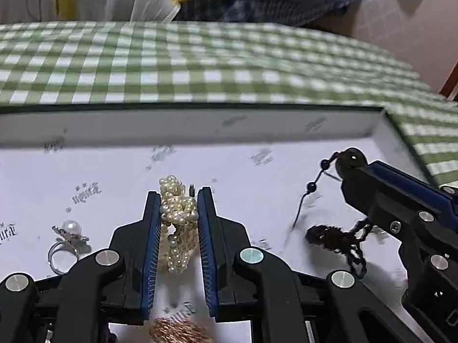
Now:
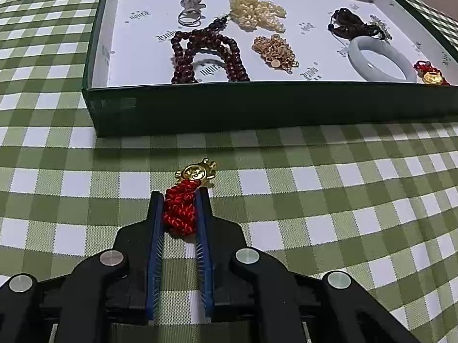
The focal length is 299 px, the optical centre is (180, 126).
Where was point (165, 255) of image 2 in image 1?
out of view
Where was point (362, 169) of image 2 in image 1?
out of view
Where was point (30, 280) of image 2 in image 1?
on the gripper
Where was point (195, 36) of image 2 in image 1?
hidden
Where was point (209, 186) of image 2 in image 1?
out of view
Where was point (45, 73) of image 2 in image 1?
out of view
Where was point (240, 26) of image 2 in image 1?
hidden
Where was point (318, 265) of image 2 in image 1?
out of view
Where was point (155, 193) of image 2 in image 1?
out of view
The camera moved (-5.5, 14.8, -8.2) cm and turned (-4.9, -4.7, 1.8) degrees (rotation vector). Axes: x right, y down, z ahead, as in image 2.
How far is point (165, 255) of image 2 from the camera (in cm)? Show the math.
Same point in image 1: out of view, so can't triangulate
Depth by eye: about 11.6 cm
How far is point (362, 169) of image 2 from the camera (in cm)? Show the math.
Same point in image 1: out of view, so can't triangulate
Depth by eye: about 14.6 cm
